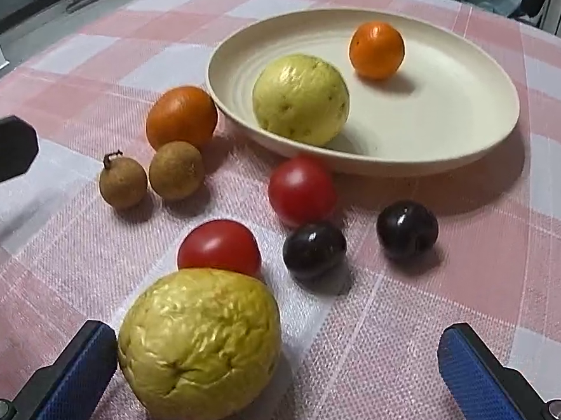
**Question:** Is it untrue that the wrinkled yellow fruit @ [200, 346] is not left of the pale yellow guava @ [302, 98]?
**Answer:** yes

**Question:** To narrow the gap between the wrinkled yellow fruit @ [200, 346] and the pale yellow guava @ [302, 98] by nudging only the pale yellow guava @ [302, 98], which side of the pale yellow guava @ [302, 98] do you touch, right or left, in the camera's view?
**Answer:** right

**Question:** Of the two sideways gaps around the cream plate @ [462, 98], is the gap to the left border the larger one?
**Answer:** yes

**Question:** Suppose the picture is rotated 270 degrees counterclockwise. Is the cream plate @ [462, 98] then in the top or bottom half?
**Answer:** bottom

